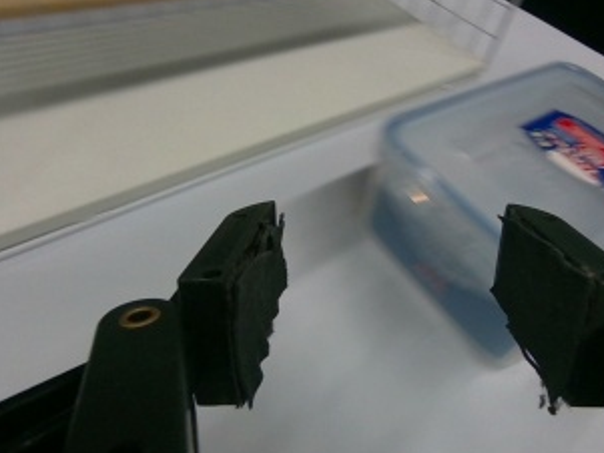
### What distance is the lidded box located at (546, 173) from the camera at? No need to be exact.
19 cm

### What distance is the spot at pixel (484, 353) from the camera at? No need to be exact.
20 cm

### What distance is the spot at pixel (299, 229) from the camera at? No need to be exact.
24 cm

